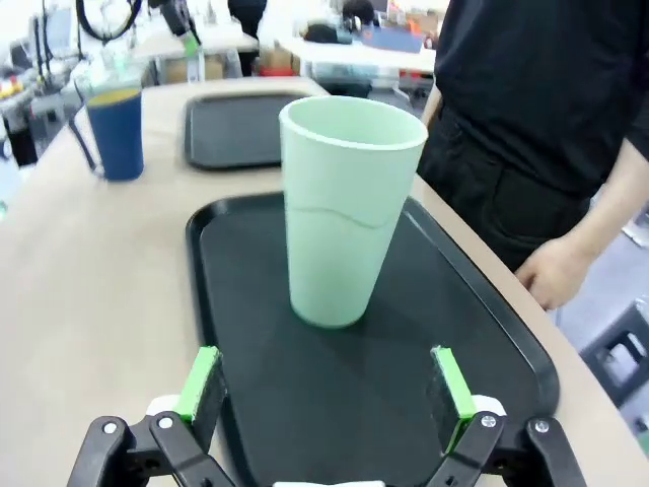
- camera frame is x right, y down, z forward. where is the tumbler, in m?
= (0.014, -0.025, 0.213)
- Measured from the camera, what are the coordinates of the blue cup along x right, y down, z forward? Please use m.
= (-0.258, -0.149, 0.383)
